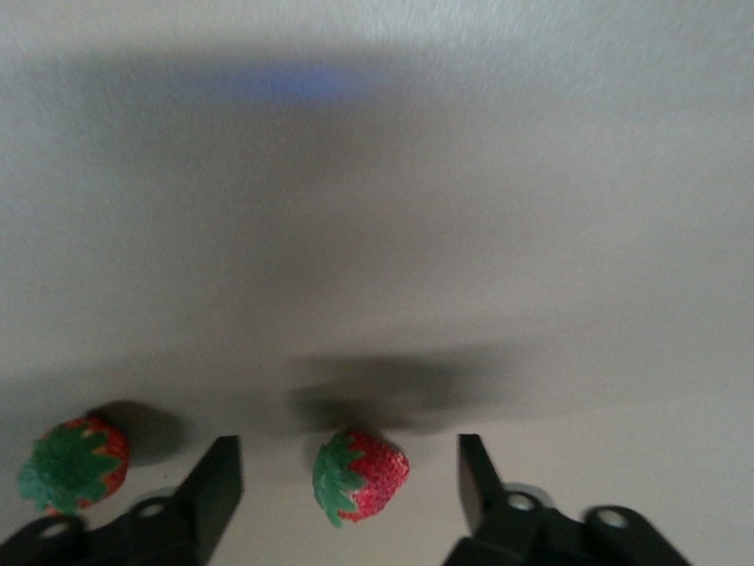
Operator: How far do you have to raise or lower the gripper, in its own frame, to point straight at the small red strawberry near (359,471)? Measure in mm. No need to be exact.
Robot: Down: 7 millimeters
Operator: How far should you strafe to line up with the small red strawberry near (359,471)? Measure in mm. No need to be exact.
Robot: Right: 4 millimeters
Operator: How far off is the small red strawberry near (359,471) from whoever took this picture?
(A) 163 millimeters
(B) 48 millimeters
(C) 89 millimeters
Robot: (A) 163 millimeters
